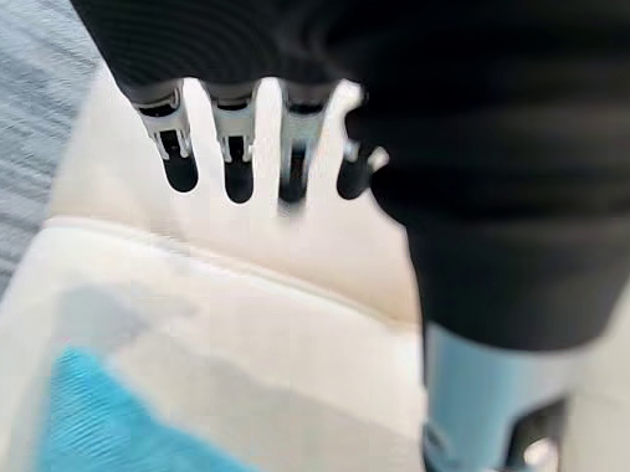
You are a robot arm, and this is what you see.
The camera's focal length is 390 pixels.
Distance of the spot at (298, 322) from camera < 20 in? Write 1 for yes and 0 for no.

1

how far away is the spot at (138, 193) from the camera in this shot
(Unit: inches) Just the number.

9.7

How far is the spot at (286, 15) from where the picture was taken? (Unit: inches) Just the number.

2.5

